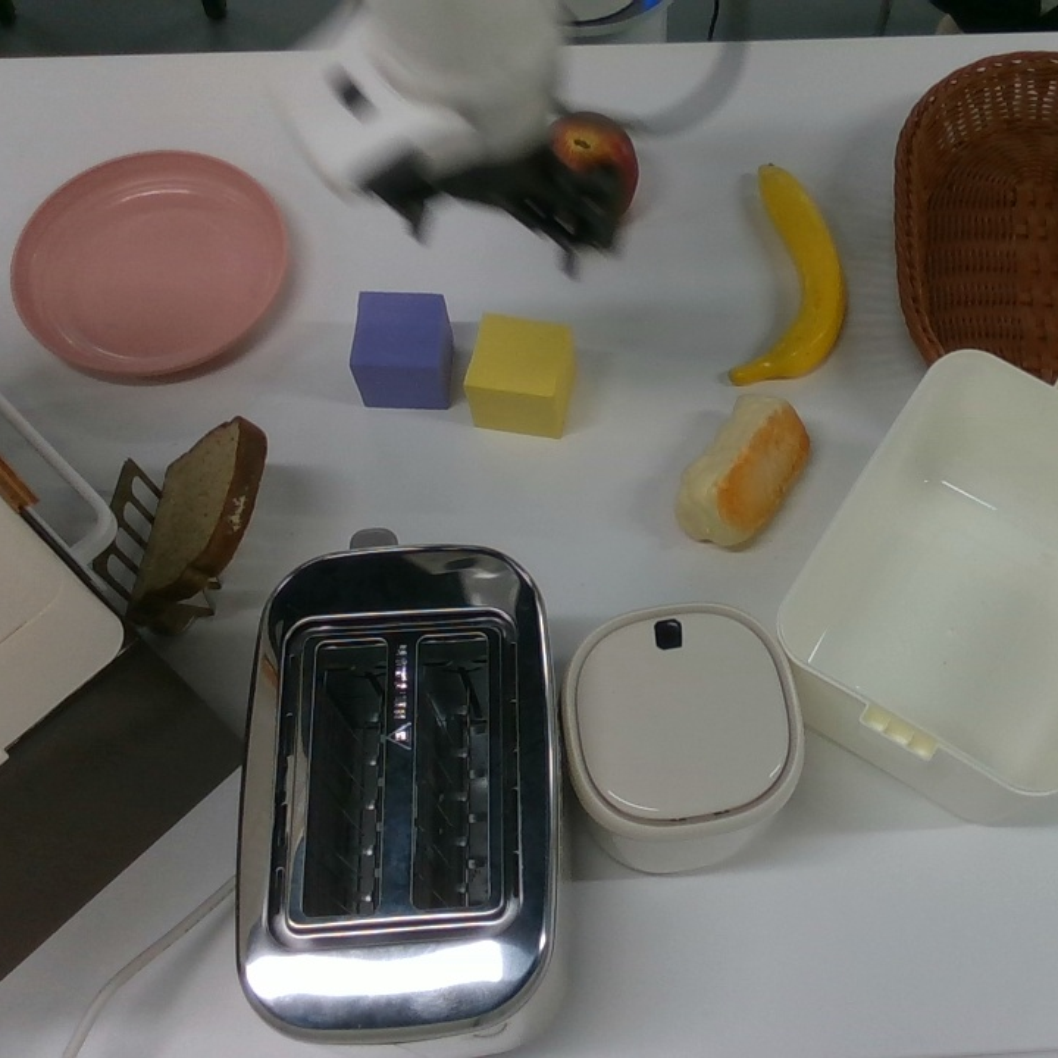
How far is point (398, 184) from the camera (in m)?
0.731
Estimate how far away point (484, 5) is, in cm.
50.8
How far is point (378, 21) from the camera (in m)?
0.538
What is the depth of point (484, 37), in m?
0.532
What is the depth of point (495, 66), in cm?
55.0
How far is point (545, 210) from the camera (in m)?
0.717
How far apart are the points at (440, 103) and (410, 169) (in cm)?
17.6
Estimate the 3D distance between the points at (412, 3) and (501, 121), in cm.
8.9
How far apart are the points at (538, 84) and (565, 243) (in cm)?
15.9
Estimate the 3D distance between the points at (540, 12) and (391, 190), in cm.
21.1
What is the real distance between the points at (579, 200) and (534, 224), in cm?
3.3
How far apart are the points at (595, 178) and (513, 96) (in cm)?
11.1
